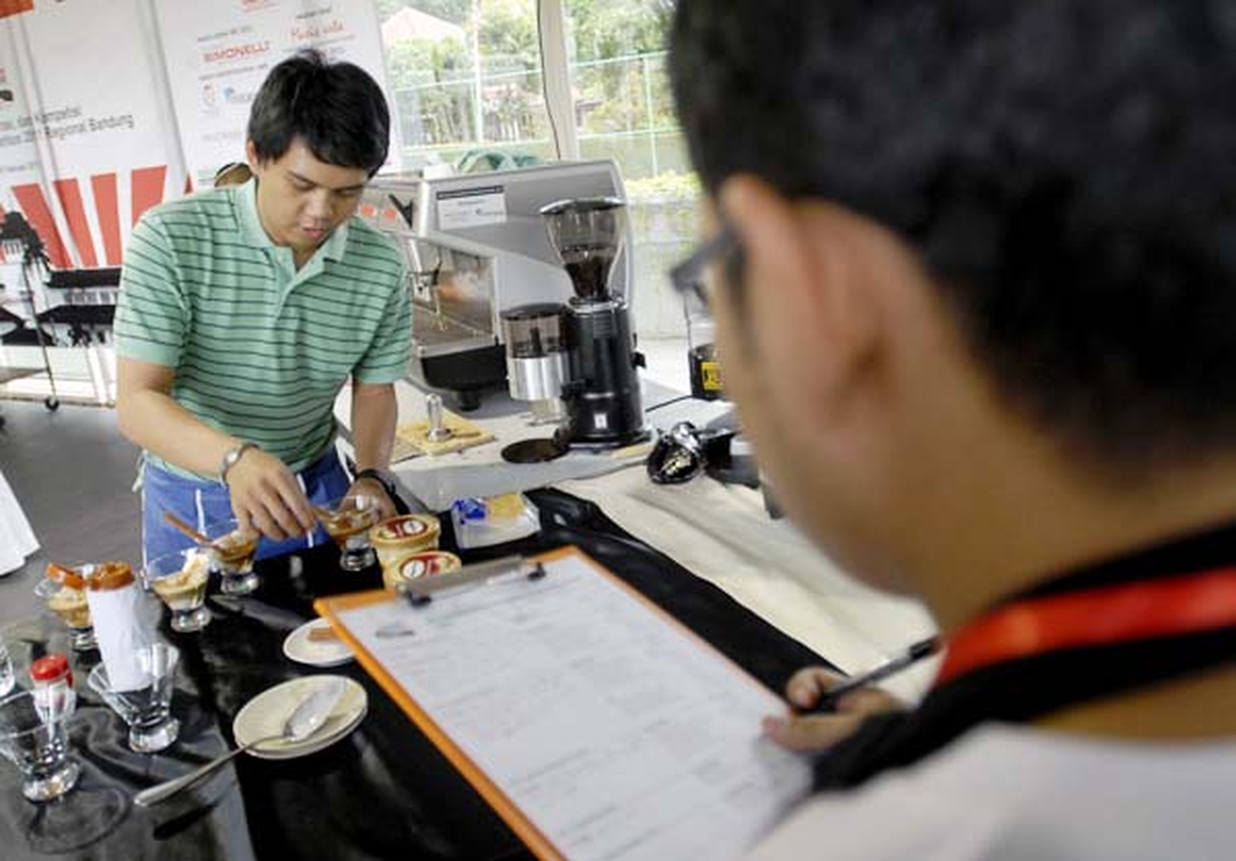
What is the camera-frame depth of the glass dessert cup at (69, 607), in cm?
130.9
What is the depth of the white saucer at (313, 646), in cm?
118.1
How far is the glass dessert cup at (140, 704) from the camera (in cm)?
107.5
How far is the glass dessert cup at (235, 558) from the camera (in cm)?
139.3
